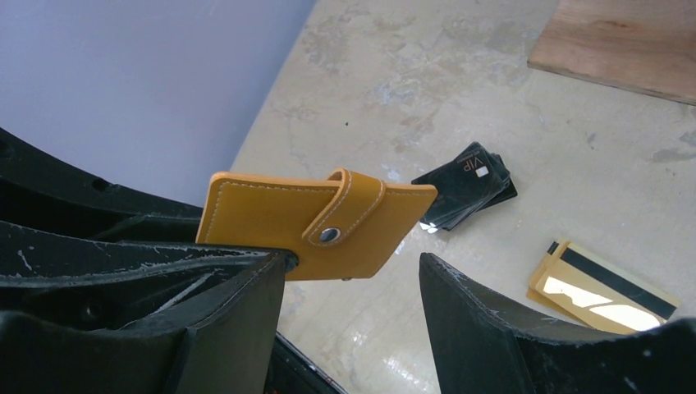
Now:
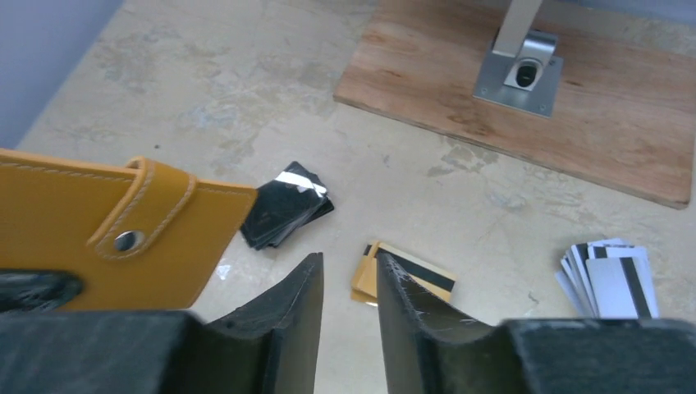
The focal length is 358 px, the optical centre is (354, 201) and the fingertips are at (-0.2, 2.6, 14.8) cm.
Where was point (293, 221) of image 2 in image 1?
[469, 206]
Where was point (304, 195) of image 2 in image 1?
[482, 180]
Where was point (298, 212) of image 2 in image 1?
[475, 198]
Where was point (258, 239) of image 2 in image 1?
[432, 221]
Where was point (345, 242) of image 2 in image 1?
[526, 235]
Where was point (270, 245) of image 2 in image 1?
[443, 229]
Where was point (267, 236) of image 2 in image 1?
[441, 220]
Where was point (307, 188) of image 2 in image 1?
[487, 172]
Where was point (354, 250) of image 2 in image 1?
[536, 246]
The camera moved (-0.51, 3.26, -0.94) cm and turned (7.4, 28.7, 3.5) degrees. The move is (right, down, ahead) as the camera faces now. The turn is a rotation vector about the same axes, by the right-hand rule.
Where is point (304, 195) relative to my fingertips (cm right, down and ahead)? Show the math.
Match in image 1: (482, 180)
Lens distortion: small
Corrected for the turn = (482, 180) rotated by (-7.4, -28.7, -3.5) degrees = (297, 225)
Parallax in y = 225 - 195 = 30 px
Pixels from centre = 225 - 201 = 24 px
Depth = (focal length * move down - pixels from centre * move ahead) / parallax = (358 * 3.26 - 24 * (-0.94)) / 30 = (1167.08 - (-22.56)) / 30 = 1189.64 / 30 = 39.7 cm
Right of the camera = (x - centre x) * depth / focal length = (304 - 354) * 39.7 / 358 = -5.5 cm
Down from the camera = (y - centre y) * depth / focal length = (195 - 201) * 39.7 / 358 = -0.7 cm
From the fingertips = (right, down, depth) - fingertips = (-5.5, -0.7, 39.7) - (-0.2, 2.6, 14.8) = (-5.3, -3.3, 24.9) cm
Would the fingertips close on that exact spot? no
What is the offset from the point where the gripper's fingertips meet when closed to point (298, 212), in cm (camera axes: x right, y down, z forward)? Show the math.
Match in image 1: (475, 198)
Lens distortion: small
Corrected for the turn = (475, 198) rotated by (-7.4, -28.7, -3.5) degrees = (292, 243)
Parallax in y = 243 - 212 = 31 px
Pixels from centre = 243 - 201 = 42 px
Depth = (focal length * move down - pixels from centre * move ahead) / parallax = (358 * 3.26 - 42 * (-0.94)) / 31 = (1167.08 - (-39.48)) / 31 = 1206.56 / 31 = 38.9 cm
Right of the camera = (x - centre x) * depth / focal length = (298 - 354) * 38.9 / 358 = -6.1 cm
Down from the camera = (y - centre y) * depth / focal length = (212 - 201) * 38.9 / 358 = 1.2 cm
From the fingertips = (right, down, depth) - fingertips = (-6.1, 1.2, 38.9) - (-0.2, 2.6, 14.8) = (-5.9, -1.4, 24.1) cm
Would the fingertips close on that exact spot? no
